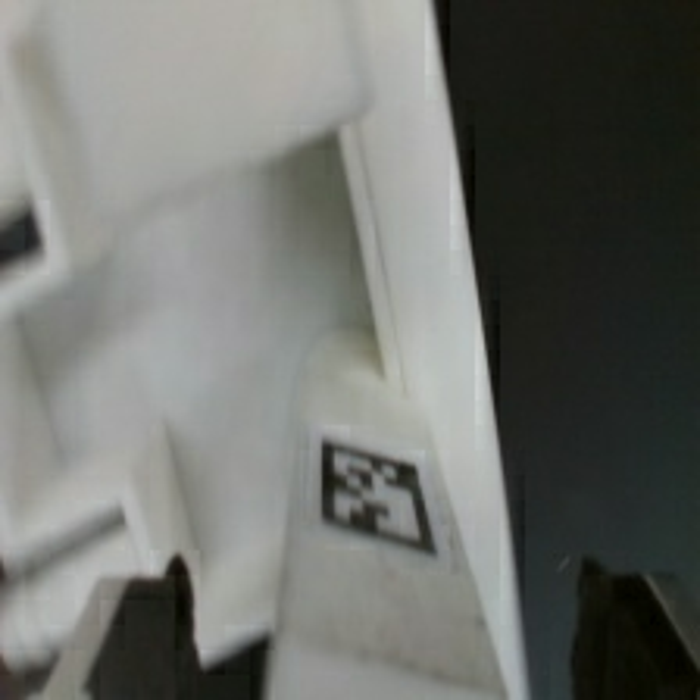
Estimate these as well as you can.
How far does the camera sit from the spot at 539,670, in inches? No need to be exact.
7

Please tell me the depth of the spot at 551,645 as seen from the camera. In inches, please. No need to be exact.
7

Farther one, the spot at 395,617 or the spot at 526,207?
spot at 526,207

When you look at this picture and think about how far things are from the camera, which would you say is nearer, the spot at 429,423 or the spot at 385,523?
spot at 385,523

